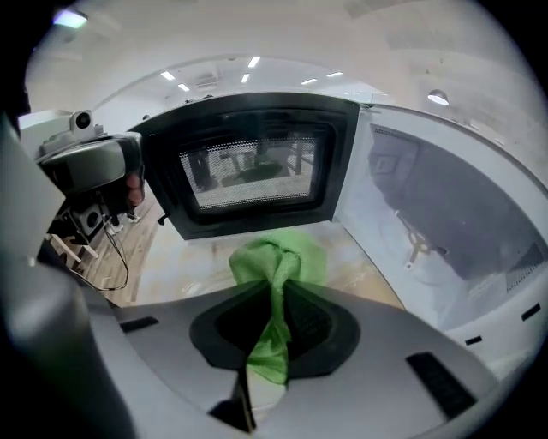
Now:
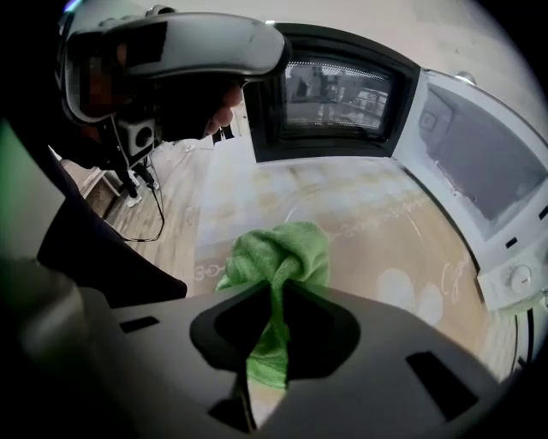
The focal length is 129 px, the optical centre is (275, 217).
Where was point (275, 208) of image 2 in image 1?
[186, 293]
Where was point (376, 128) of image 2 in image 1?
[305, 194]
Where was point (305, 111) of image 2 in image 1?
[215, 193]
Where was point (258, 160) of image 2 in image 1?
[185, 238]
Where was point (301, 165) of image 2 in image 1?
[226, 241]
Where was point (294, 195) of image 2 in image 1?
[205, 281]
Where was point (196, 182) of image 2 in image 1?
hidden
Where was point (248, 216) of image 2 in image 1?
[167, 297]
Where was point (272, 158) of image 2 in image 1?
[197, 235]
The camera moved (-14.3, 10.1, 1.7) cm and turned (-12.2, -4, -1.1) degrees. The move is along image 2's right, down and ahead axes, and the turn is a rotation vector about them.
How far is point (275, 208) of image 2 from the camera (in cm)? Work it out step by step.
Match in image 1: (186, 293)
Lens distortion: too large to triangulate
Depth by eye ≈ 19.8 cm
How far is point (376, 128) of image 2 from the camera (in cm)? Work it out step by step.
Match in image 1: (305, 194)
Lens distortion: too large to triangulate
Depth by eye ≈ 21.1 cm
